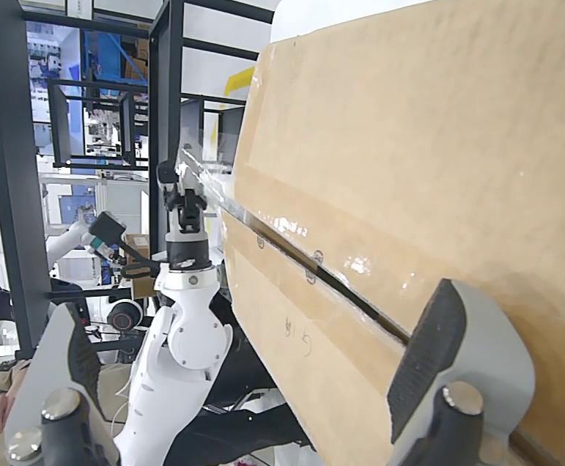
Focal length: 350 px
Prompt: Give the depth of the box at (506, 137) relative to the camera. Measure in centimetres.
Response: Its depth is about 10.8 centimetres.

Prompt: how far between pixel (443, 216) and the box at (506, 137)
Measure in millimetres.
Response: About 29 millimetres.

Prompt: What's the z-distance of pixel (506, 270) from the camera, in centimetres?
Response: It's 9.9 centimetres away.

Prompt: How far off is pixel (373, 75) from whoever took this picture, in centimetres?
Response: It's 16.7 centimetres away.

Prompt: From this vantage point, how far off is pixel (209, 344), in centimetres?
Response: Depth: 44.7 centimetres.

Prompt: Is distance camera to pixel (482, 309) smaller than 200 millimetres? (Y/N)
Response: Y.

